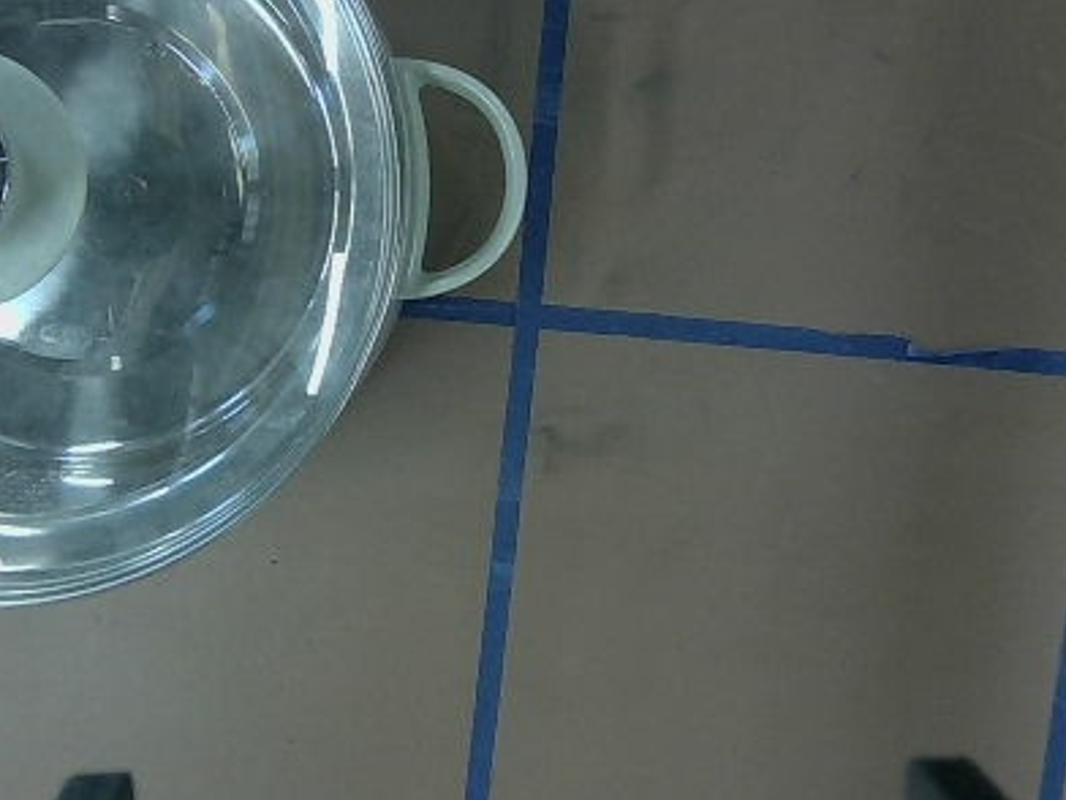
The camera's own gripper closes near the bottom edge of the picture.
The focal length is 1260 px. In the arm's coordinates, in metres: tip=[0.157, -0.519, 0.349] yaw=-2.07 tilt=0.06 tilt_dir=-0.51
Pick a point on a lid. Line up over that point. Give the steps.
Lid: at (169, 219)
Going straight down, the gripper lands at: (450, 446)
Gap right in the image ≈ -0.093 m
Gap up in the image ≈ 0.088 m
Image right, in the arm's axes = (cos(yaw), sin(yaw)) = (cos(-2.07), sin(-2.07)) = (-0.479, -0.878)
Image up, in the arm's axes = (-sin(yaw), cos(yaw)) = (0.878, -0.479)
Move = gap right * image right + gap up * image up = -0.093 * (-0.479, -0.878) + 0.088 * (0.878, -0.479) = (0.122, 0.040) m
Goal = tip + move = (0.157, -0.519) + (0.122, 0.040) = (0.279, -0.479) m
Length of the move = sqrt(0.122^2 + 0.040^2) = 0.128 m
Lined up to begin with (within 0.02 m)? 0.128 >= 0.02, so no
